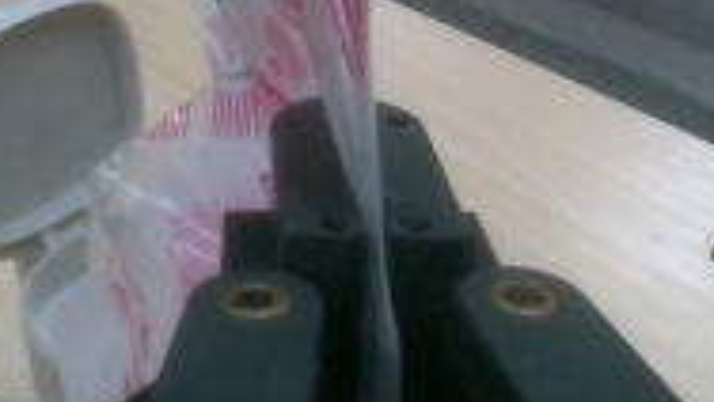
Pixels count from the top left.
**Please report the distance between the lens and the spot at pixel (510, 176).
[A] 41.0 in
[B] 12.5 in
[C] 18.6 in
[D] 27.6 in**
C

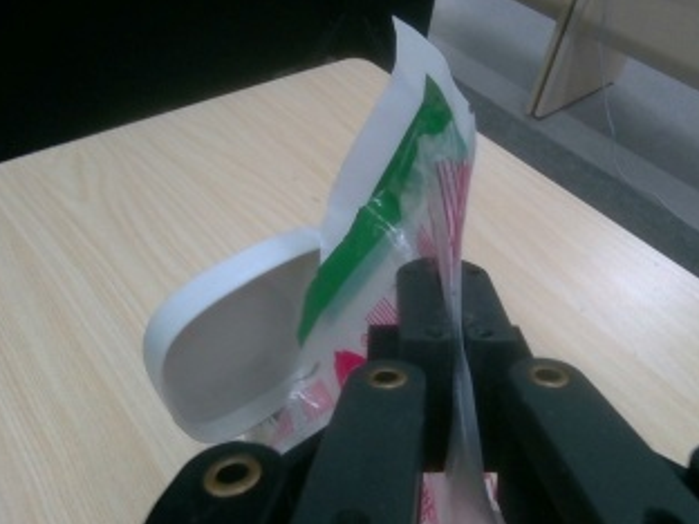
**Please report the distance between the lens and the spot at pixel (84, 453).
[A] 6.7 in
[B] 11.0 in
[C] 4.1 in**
B

